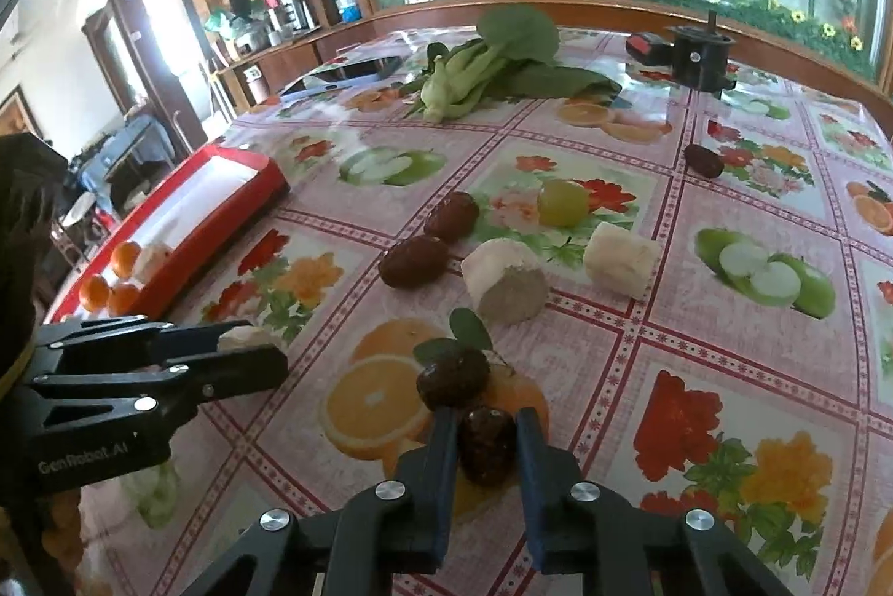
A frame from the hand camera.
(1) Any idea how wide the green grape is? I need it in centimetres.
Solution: 2.5 cm
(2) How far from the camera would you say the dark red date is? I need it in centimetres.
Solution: 11.1 cm
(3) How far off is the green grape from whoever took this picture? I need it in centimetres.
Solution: 16.8 cm
